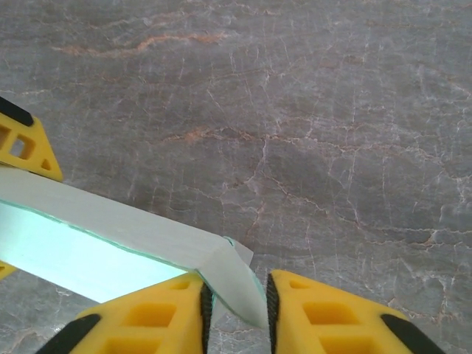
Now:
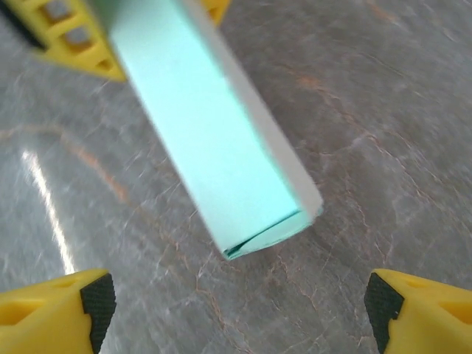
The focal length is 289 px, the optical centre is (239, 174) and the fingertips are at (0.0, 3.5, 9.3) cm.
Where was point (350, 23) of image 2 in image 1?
[192, 63]
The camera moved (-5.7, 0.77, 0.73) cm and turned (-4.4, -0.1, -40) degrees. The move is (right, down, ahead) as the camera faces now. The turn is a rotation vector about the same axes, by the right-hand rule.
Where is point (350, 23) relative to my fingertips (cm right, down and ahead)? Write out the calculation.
Match in image 1: (192, 63)
Lens distortion: small
Corrected for the turn = (192, 63) rotated by (4.4, 0.1, 40) degrees = (284, 34)
Shift in x = 284 − 350 = -66 px
Pixels from centre = 284 − 239 = 45 px
Depth = (focal length × move right − pixels from centre × move ahead) / shift = (289 × (-5.7) − 45 × 0.73) / (-66) = (-1647.3 − 32.85) / (-66) = -1680.15 / (-66) = 25.5 cm
Right of the camera ≈ 10.0 cm
Down from the camera ≈ -13.5 cm
Offset = (right, down, depth) − fingertips = (10.0, -13.5, 25.5) − (0.0, 3.5, 9.3) = (10.0, -17.0, 16.2) cm
Would the fingertips close on that exact spot? no
